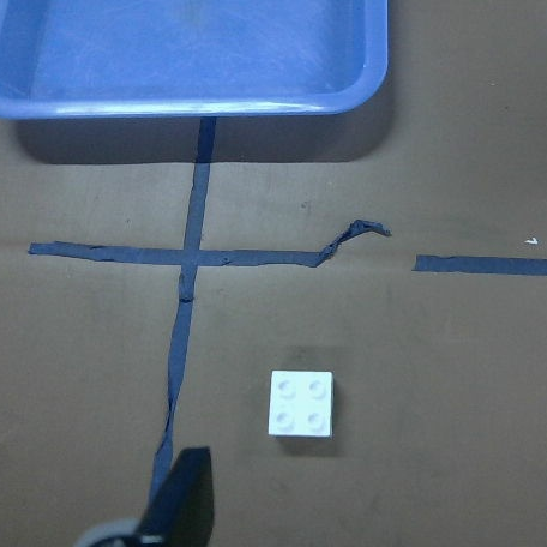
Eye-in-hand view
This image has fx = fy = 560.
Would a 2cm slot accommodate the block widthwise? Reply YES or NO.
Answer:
NO
